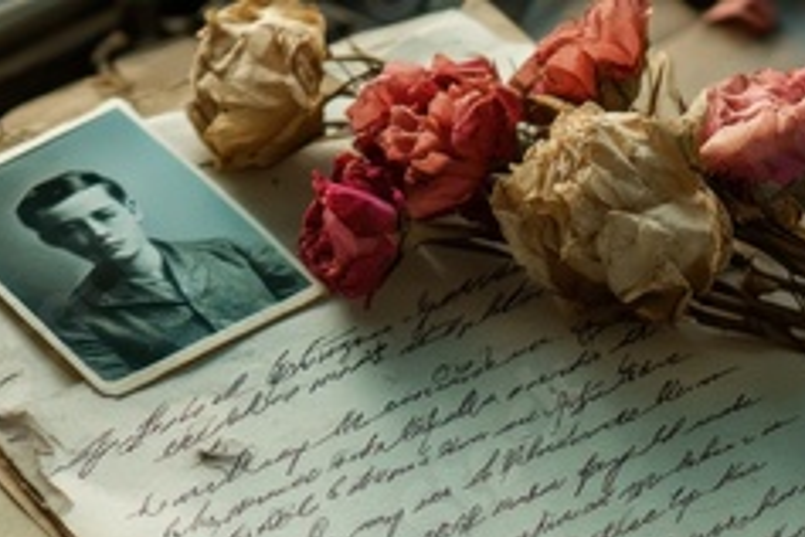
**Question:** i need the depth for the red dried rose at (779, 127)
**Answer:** about 56.3 cm

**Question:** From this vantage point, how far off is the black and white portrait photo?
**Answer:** about 60.7 cm

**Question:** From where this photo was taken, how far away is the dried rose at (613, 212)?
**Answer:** about 55.7 cm

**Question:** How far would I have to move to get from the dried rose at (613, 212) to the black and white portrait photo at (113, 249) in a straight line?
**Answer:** about 12.6 cm

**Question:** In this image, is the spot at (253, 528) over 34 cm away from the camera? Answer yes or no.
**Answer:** yes

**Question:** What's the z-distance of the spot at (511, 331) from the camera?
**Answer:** about 60.1 cm

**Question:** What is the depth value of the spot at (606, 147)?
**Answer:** about 55.7 cm

